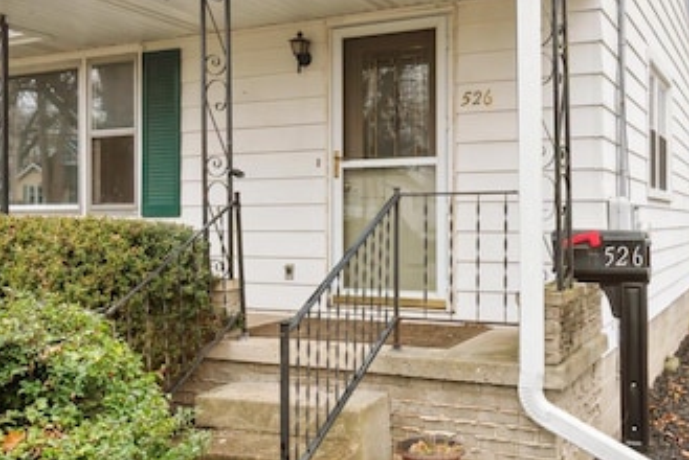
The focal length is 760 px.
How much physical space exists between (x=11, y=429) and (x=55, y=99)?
17.1 feet

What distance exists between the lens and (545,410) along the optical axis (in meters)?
3.36

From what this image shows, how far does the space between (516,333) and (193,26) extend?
3.31m

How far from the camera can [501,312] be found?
4803 millimetres

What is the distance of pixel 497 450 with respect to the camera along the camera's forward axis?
3561 millimetres

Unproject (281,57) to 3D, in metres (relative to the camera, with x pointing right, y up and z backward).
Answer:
(-0.46, 1.27, -5.59)

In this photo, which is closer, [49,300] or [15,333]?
[15,333]

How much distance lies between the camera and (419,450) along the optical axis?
136 inches

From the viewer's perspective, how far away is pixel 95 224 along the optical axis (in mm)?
4105

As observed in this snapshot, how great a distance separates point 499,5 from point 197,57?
2.44 meters

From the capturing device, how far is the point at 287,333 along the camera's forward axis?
2974mm

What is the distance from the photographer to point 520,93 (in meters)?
3.41

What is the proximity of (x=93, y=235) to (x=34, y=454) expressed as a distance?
220cm

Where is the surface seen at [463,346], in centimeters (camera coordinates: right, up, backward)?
(63, -61, -399)

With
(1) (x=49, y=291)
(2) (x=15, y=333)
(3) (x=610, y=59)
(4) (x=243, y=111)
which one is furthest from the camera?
(4) (x=243, y=111)

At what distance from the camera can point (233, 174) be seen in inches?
182

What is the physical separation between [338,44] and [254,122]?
88cm

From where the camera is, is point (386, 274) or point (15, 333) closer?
point (15, 333)

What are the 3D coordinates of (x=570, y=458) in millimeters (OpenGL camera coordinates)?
(1089, -1099, -3648)

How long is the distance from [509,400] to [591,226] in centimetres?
141

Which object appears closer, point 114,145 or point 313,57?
point 313,57

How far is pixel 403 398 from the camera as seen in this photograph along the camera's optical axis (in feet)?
12.4

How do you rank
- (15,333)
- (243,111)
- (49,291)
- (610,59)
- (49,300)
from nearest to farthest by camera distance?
1. (15,333)
2. (49,300)
3. (49,291)
4. (610,59)
5. (243,111)
